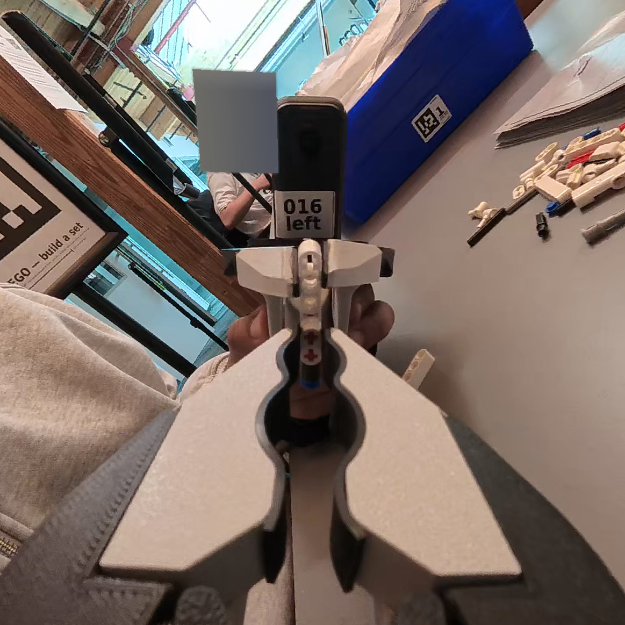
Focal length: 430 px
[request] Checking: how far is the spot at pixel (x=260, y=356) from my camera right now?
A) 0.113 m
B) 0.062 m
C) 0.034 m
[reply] A)
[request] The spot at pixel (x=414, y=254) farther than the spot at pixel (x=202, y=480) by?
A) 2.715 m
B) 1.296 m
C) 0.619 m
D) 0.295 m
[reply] D)
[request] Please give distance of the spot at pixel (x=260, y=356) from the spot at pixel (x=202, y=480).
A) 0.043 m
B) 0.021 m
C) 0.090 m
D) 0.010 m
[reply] A)
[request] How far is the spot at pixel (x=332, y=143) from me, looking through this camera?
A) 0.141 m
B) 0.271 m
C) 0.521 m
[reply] B)
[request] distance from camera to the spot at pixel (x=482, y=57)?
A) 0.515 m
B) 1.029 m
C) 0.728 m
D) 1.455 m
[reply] A)
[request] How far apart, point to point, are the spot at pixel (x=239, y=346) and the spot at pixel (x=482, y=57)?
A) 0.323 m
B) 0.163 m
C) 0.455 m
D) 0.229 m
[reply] C)
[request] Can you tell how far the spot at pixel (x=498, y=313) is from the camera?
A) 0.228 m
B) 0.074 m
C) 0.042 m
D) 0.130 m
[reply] A)
